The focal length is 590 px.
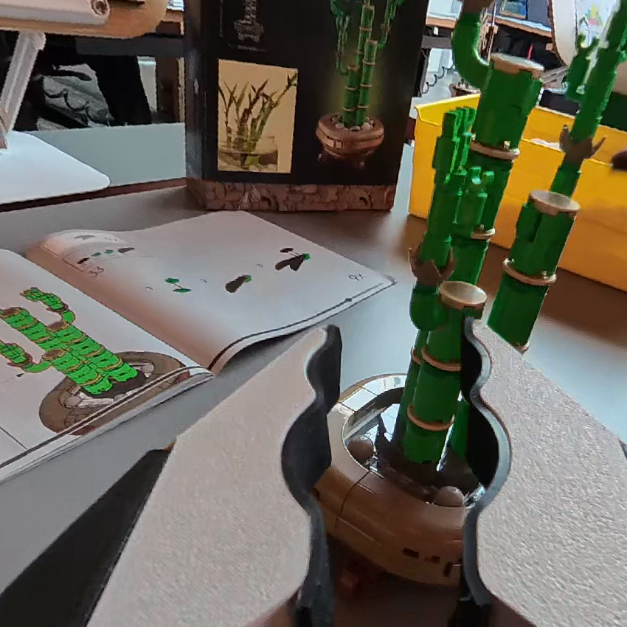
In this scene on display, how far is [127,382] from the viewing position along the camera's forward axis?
1.039 feet

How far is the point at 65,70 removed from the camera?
2789 millimetres

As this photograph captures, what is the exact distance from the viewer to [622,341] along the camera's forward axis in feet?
1.423

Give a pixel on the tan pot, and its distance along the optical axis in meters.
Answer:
(386, 524), 0.193 meters

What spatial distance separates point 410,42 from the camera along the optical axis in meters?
0.547

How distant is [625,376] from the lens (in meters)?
0.388

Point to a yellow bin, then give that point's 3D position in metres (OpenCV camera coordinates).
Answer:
(617, 232), at (0.273, -0.067, 0.500)

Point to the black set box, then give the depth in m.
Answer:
(310, 3), 0.502 m

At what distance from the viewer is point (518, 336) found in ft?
0.628
